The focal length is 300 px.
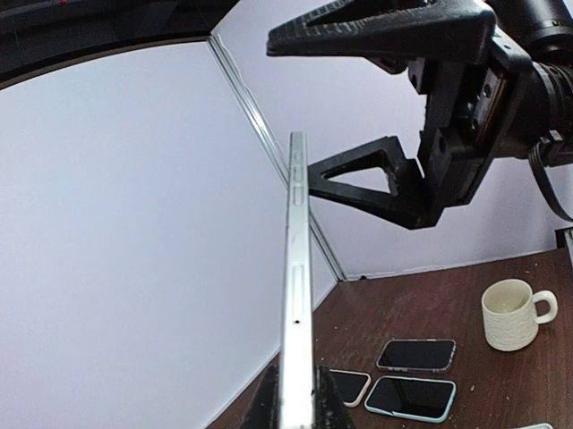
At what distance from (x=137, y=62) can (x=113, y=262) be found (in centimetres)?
56.8

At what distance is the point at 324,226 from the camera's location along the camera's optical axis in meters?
0.998

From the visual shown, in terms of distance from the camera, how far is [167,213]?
69.3cm

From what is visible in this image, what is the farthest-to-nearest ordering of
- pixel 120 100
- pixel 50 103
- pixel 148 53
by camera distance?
pixel 148 53, pixel 120 100, pixel 50 103

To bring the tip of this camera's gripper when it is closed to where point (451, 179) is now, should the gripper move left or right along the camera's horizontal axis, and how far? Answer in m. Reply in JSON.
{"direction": "right", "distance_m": 0.077}

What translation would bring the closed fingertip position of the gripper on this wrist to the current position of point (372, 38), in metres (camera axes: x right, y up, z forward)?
(0.025, 0.114, -0.009)

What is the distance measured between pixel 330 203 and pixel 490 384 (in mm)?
687

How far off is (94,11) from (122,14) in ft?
1.041

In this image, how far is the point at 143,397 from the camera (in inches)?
21.09

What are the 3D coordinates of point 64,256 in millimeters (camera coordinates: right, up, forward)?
(-484, -68, 507)

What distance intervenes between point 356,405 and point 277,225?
0.573 metres

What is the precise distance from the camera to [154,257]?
2.117 feet

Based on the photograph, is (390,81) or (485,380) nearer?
(485,380)

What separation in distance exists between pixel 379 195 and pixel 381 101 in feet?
1.968

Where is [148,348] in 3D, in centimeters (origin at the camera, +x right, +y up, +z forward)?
(-32.6, -27.7, 57.9)

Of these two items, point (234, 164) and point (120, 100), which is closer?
point (120, 100)

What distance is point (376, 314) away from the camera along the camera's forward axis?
71.2cm

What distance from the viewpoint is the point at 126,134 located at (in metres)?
0.655

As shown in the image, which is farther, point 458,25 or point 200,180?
point 200,180

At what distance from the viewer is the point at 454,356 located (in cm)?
45.4

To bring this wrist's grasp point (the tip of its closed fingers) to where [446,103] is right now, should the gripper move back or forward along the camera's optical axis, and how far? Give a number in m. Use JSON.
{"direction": "forward", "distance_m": 0.037}

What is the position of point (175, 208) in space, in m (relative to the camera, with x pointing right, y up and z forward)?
(-0.295, 0.037, 0.710)

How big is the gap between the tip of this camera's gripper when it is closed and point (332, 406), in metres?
0.028

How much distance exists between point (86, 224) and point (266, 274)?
0.495 meters

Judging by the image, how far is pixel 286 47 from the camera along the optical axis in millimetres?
97

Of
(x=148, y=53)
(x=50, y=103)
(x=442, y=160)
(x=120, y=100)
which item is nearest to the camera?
(x=442, y=160)

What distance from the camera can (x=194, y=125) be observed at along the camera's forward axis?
0.796 meters
